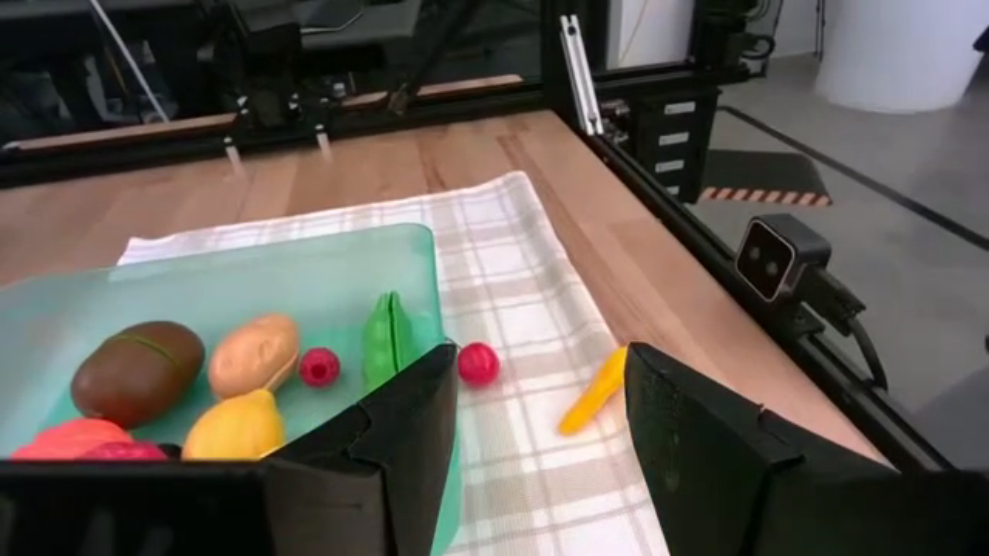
Input: Does the produce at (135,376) show up to the left of the hand in the frame?
Output: Yep
Input: Can you say whether moving the gripper left would take it away from the small red ball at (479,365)?
Output: Nope
